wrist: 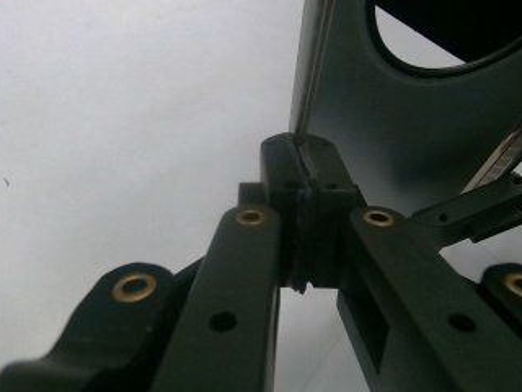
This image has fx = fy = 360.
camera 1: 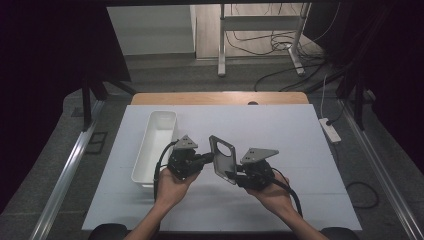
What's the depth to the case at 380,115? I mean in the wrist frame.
12.2cm.

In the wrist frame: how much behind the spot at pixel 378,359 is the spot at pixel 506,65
4.0cm.

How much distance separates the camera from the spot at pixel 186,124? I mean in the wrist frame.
28.2cm.

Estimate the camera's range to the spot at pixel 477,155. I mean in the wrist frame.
13.4cm.

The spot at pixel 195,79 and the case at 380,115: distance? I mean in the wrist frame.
22.9cm.

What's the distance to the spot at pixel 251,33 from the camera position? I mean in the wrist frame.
37.2cm.

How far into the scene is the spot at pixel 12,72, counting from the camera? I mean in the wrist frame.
27.4cm.

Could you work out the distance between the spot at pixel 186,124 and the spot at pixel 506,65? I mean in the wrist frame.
22.1cm.

